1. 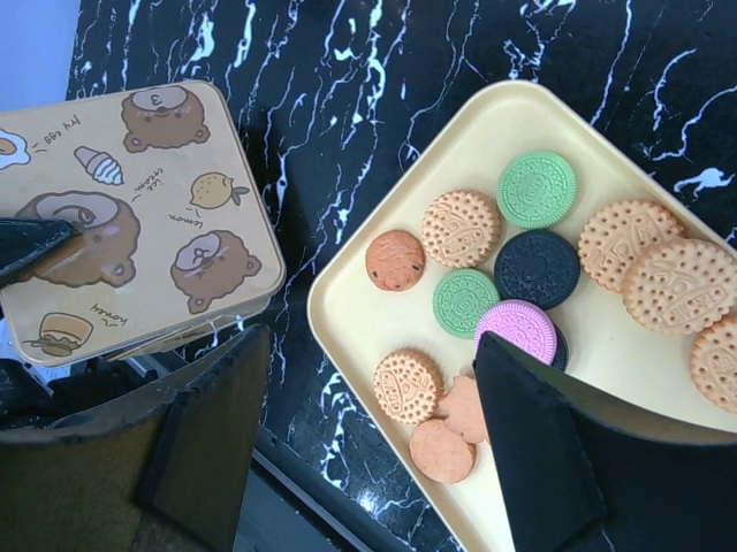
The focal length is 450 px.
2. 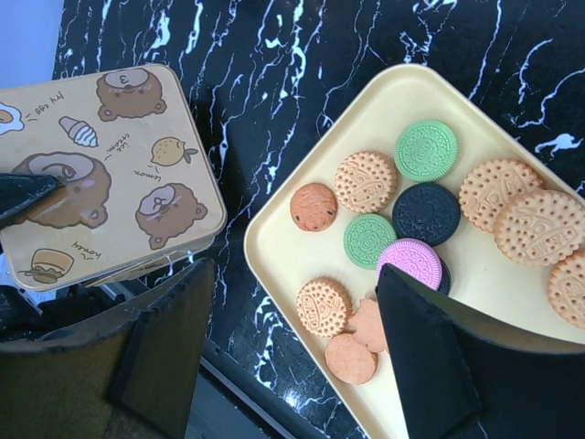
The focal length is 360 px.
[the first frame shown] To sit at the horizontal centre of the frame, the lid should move right.
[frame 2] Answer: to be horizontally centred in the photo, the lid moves right.
